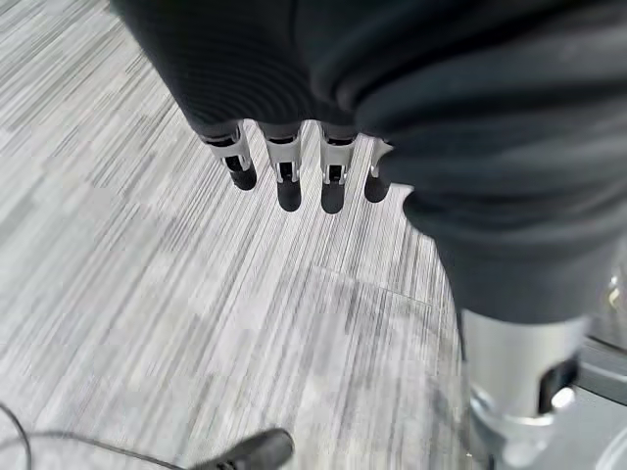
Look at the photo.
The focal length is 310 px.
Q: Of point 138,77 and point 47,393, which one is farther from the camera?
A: Point 138,77
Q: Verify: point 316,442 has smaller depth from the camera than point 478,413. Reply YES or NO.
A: NO
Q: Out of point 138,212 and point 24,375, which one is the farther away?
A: Point 138,212
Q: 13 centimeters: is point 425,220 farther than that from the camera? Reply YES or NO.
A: NO
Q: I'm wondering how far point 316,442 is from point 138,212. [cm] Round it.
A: 53 centimeters
